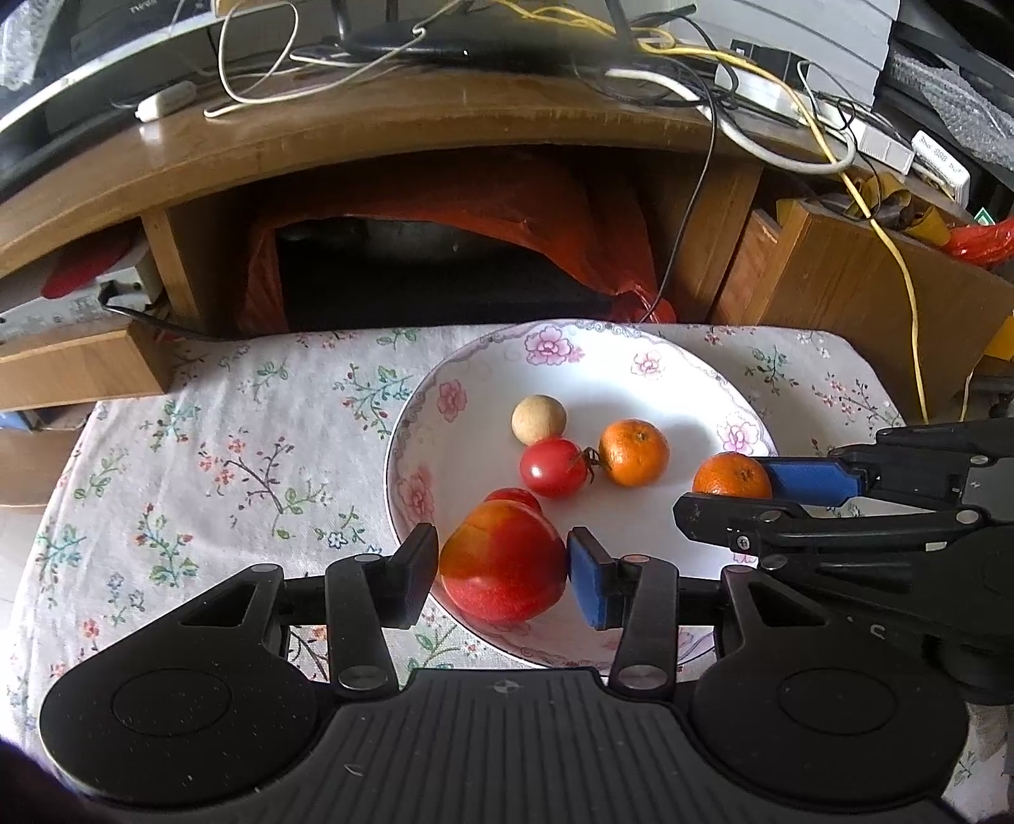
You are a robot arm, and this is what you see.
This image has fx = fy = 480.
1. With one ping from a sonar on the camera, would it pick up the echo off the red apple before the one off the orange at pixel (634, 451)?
yes
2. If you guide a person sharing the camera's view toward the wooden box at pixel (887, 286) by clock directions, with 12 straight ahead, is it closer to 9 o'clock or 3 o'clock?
3 o'clock
